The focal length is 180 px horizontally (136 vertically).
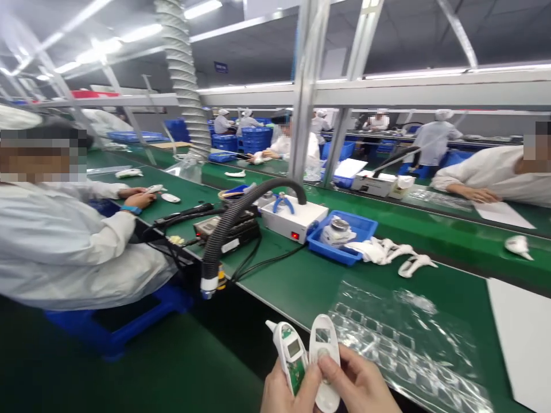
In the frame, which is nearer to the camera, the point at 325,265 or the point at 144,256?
the point at 325,265

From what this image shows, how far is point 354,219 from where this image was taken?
1.968ft

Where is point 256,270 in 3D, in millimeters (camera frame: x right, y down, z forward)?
(-47, 208, 442)

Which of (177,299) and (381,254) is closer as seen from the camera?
(381,254)

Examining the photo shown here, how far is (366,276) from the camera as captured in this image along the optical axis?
0.439 metres

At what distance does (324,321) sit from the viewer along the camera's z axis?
0.271 meters

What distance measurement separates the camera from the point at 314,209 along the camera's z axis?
0.535 meters

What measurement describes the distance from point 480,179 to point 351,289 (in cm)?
101.1

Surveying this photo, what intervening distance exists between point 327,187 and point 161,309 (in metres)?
1.131

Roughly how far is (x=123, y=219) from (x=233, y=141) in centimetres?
456.0

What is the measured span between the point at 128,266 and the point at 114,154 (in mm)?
1772

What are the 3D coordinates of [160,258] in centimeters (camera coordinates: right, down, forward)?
(-45.7, 27.6, 71.2)

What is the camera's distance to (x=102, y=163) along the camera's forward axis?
5.306 ft

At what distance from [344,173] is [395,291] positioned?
0.816 meters

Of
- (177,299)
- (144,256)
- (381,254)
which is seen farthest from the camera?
(177,299)

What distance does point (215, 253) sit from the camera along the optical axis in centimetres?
30.8

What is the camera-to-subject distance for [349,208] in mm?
983

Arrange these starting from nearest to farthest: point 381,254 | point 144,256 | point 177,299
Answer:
point 381,254 < point 144,256 < point 177,299

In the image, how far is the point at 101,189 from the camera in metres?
0.760

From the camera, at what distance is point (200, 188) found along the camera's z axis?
0.922 metres

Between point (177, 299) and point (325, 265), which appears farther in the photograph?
point (177, 299)

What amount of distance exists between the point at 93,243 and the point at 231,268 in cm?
41.7

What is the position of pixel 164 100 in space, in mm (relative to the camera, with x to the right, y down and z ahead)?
(-455, -580, 718)
